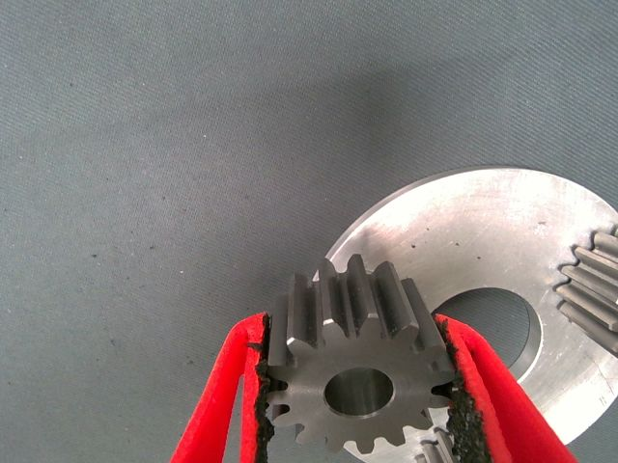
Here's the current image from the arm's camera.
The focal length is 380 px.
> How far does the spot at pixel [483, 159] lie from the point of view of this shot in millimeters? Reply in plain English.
Roughly 133 millimetres from the viewpoint.
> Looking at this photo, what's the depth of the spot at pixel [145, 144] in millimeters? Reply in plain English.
Its depth is about 123 millimetres.
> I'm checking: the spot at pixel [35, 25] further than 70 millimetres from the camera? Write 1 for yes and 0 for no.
1
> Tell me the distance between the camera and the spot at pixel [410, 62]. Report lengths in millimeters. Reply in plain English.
The camera is 122 millimetres from the spot at pixel [410, 62].
